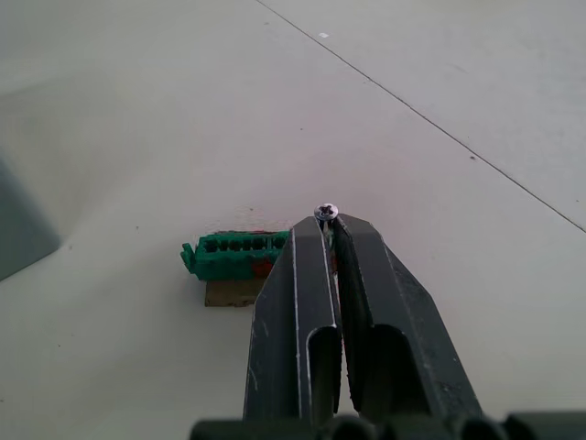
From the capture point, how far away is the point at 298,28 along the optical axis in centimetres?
25.3

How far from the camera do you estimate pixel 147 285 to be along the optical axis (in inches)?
5.05

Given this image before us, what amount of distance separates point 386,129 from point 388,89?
38 millimetres

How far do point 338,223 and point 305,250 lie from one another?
0.02 m

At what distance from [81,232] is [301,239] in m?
0.10

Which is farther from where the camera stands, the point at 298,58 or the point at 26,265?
the point at 298,58

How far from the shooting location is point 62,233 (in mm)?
138

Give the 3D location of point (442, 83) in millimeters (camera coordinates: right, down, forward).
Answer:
(95, -85, 227)

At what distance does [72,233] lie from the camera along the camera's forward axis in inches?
5.45

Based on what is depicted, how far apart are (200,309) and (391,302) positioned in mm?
82

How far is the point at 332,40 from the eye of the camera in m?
0.25

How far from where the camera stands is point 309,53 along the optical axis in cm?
23.4

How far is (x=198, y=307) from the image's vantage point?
125 millimetres

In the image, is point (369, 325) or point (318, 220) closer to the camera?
point (369, 325)

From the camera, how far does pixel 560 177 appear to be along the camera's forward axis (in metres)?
0.18

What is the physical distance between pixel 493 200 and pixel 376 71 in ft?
0.36

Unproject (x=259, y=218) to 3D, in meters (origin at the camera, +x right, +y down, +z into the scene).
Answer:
(-0.014, 0.001, 0.149)

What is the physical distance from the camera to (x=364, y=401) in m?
0.07

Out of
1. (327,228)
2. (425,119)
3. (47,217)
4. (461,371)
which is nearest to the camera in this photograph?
(461,371)

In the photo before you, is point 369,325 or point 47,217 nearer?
point 369,325

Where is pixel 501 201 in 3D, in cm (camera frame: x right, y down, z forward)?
(9.9, -0.8, 17.0)

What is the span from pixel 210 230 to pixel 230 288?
0.097 ft

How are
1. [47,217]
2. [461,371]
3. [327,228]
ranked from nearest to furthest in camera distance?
1. [461,371]
2. [327,228]
3. [47,217]
